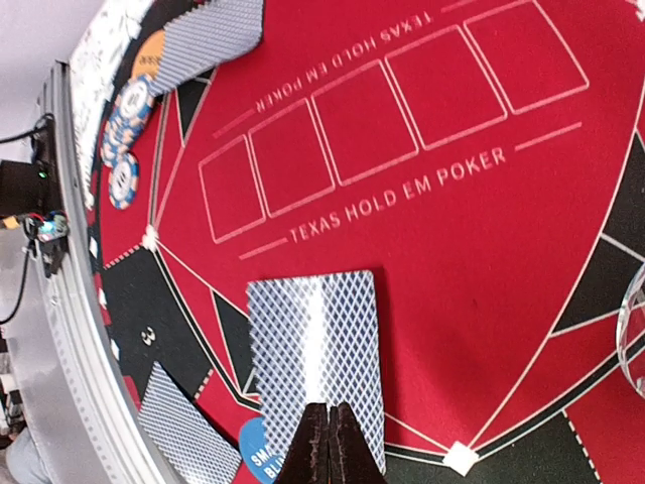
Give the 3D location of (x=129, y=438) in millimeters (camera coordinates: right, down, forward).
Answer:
(-165, 168, 226)

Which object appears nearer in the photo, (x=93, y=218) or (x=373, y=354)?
(x=373, y=354)

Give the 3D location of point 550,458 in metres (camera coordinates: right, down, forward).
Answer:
(0.088, 0.085, 0.095)

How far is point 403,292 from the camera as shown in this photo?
0.413ft

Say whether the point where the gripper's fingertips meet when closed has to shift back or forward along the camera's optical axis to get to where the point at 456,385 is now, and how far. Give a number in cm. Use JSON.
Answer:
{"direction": "forward", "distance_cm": 2.2}

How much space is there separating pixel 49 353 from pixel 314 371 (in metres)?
0.38

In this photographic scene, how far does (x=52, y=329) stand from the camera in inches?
11.75

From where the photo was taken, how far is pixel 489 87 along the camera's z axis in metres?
0.11

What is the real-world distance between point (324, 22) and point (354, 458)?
0.564 ft

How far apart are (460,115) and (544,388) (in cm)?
10.6

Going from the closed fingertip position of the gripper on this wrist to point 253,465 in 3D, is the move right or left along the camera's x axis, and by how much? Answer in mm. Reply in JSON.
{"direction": "left", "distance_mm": 39}

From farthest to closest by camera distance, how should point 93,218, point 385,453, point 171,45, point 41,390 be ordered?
1. point 41,390
2. point 93,218
3. point 171,45
4. point 385,453

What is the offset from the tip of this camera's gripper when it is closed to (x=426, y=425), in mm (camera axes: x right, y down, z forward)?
(40, 21, 26)

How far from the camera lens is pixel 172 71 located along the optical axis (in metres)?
0.18

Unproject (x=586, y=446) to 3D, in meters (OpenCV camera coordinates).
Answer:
(0.101, 0.079, 0.088)

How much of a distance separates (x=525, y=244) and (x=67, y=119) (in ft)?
1.53

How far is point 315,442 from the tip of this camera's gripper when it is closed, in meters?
0.02

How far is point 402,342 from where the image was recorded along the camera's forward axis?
4.94 inches

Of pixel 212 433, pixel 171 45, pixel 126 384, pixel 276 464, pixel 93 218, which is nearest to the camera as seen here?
pixel 276 464

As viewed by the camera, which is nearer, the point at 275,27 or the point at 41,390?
the point at 275,27

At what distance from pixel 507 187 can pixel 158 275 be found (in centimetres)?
19.0

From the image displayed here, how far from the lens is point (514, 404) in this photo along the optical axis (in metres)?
0.10

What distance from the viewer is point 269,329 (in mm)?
144

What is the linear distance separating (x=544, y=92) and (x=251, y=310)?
15.0 centimetres

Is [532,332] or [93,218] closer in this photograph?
[532,332]

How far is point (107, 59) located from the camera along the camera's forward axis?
10.01 inches

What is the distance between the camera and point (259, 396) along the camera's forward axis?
0.515 ft
